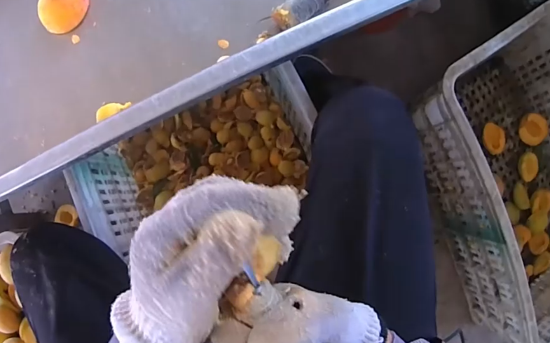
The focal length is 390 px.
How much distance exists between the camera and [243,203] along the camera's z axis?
20.0 centimetres

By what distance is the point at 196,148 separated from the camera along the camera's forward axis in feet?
2.424

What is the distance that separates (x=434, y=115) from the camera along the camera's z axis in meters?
0.592

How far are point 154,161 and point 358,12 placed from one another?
1.670 feet

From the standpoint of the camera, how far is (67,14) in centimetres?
37.3

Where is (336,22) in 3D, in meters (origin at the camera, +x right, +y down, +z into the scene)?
(0.062, -0.134, 0.339)

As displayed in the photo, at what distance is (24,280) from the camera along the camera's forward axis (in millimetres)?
386

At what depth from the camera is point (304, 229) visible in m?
0.378

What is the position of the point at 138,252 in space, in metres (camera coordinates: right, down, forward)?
(-0.073, 0.046, 0.202)

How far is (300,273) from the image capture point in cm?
37.8

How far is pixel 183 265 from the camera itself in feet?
0.629

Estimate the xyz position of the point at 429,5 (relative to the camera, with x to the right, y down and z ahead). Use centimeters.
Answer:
(29.0, -28.2, 61.2)

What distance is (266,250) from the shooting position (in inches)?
9.06
